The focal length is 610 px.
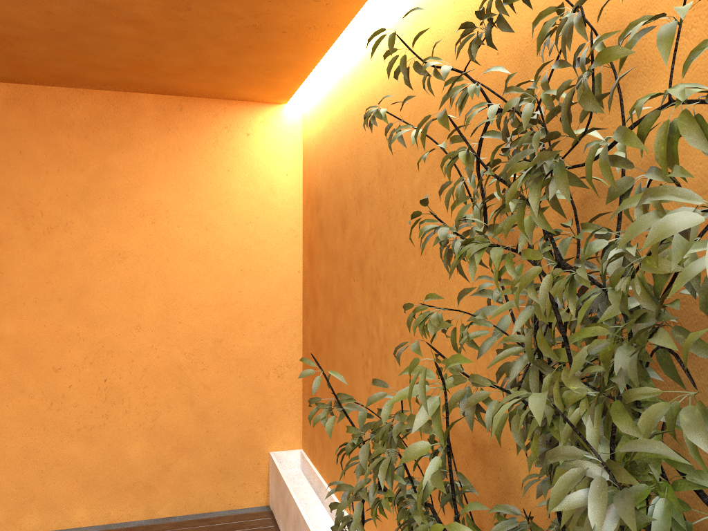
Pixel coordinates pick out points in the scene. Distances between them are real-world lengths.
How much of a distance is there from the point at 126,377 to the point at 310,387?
1288mm

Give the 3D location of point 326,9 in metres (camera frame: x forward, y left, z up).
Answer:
(2.83, 0.13, 1.18)

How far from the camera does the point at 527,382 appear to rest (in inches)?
50.5

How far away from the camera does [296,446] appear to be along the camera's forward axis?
183 inches

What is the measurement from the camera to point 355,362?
3.35 meters

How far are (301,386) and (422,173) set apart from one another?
2623 mm

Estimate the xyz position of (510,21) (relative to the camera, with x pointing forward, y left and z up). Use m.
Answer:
(1.83, -0.47, 0.73)

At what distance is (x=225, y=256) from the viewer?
447 cm

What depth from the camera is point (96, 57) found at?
3.51 m

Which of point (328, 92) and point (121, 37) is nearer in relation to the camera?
point (121, 37)

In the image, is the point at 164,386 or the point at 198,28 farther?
the point at 164,386

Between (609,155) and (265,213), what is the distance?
369 centimetres

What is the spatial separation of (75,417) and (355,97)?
2861 millimetres

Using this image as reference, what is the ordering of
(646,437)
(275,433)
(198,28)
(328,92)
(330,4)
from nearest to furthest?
(646,437) → (330,4) → (198,28) → (328,92) → (275,433)

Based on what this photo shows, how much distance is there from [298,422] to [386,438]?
3.20m

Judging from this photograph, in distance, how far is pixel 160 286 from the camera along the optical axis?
4337mm

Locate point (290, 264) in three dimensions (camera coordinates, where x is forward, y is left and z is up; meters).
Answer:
(4.61, 0.48, 0.01)

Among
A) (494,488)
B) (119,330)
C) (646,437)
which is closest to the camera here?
(646,437)

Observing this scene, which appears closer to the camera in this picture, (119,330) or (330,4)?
(330,4)

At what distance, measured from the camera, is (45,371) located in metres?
4.13

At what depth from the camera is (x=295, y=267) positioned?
462 cm

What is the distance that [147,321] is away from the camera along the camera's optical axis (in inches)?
170

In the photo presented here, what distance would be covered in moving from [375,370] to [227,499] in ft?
7.12
